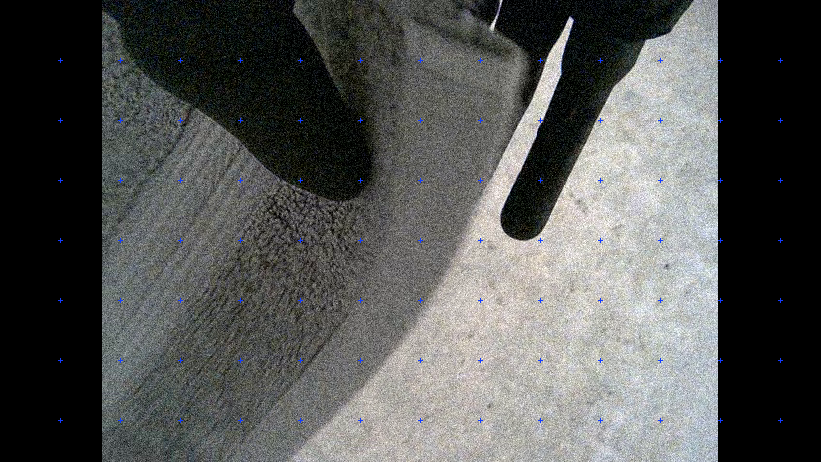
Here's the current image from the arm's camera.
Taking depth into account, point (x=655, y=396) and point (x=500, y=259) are 30.1 centimeters apart.
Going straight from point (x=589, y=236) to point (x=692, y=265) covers 19.0 centimeters.
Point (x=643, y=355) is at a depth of 56.3 centimeters.
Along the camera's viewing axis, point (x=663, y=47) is 74.6 centimeters out.
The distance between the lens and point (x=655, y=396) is 55.0 centimeters.
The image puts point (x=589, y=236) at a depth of 60.0 centimeters.
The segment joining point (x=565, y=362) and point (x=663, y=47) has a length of 65.3 centimeters.
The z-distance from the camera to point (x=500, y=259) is 56.2 centimeters.
